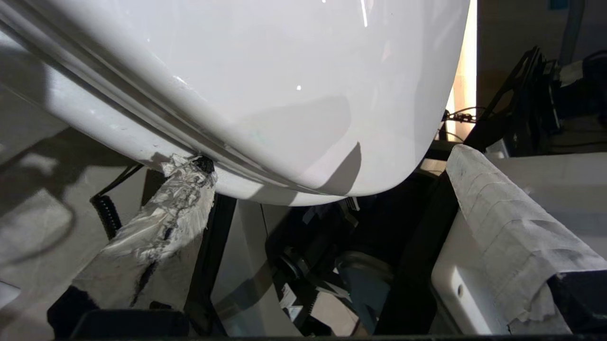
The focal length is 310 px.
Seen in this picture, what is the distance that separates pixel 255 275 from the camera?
0.468 metres

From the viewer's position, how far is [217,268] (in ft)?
1.382

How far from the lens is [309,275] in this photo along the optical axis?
653mm

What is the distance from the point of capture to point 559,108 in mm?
556

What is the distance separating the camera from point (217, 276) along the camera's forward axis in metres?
0.428

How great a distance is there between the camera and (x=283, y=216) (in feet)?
1.604

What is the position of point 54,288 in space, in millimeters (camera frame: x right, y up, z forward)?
(-424, -187, 522)

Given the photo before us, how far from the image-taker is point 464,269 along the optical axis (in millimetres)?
282

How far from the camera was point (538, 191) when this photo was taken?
306 mm

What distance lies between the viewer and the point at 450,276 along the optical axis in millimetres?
284
